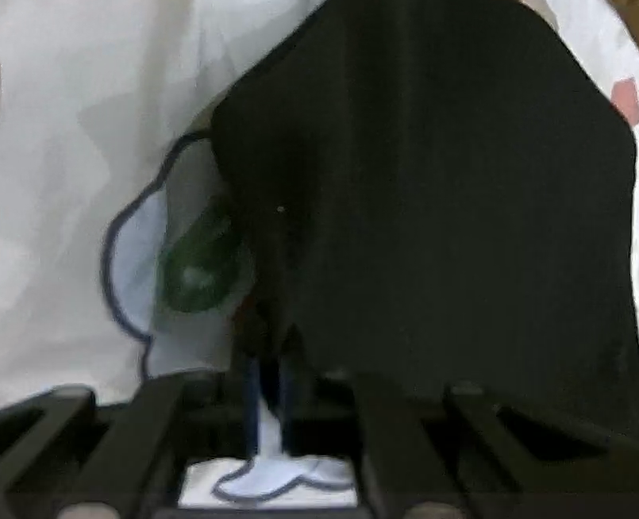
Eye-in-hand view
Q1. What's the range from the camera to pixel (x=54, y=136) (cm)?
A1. 17.9 cm

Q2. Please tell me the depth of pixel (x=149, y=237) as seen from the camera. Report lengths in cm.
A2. 19.9 cm

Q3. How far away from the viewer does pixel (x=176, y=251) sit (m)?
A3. 0.205 m

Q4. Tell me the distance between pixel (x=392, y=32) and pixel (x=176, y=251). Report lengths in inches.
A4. 5.5 in

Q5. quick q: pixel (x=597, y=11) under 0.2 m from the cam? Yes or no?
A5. no

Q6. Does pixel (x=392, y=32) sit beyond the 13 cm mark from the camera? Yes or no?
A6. yes

